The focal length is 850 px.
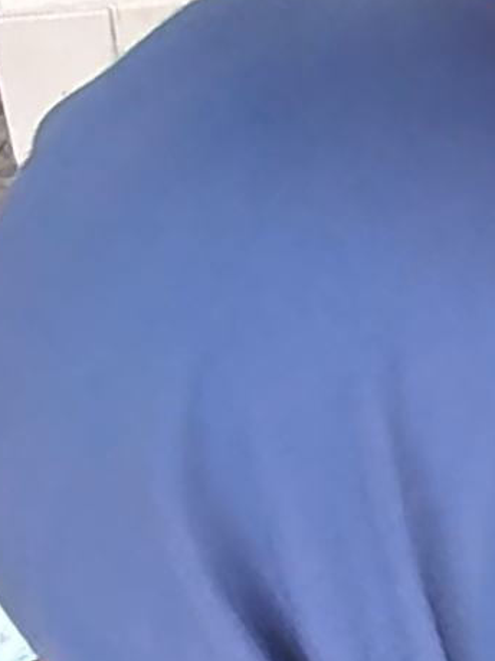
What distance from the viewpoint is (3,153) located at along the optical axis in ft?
5.42

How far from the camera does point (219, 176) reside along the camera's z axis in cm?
15.3

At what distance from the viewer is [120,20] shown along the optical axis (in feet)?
2.57

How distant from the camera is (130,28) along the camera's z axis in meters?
0.79

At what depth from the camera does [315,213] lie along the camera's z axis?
0.16m

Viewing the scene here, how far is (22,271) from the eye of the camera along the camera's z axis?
153 millimetres

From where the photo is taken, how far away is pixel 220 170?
0.15 m

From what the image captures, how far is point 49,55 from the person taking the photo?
2.491 feet
